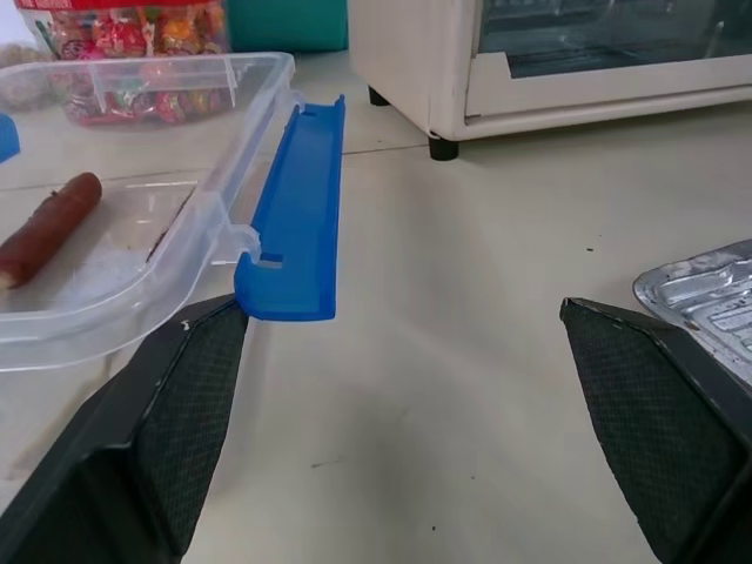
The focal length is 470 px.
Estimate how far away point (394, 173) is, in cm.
27.6
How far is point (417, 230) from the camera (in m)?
0.224
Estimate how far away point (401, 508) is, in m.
0.118
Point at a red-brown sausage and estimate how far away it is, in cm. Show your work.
Location: (48, 225)
Edges: (34, 213), (64, 241)
Size in pixels = sqrt((64 - 34)^2 + (241 - 213)^2) = 41 px
Actual size ≈ 1.8 cm
Distance from the camera = focal length * actual size / size in pixels = 470 * 1.8 / 41 = 20.6 cm
